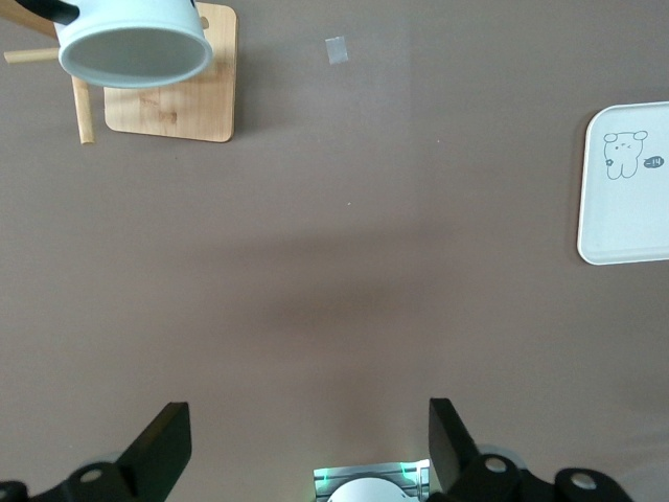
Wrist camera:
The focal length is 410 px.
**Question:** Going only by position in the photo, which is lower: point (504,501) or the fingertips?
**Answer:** point (504,501)

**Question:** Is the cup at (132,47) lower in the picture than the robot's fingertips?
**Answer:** no

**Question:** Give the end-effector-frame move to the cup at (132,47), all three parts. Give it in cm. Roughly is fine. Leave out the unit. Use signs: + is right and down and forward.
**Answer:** -15, -21, 16

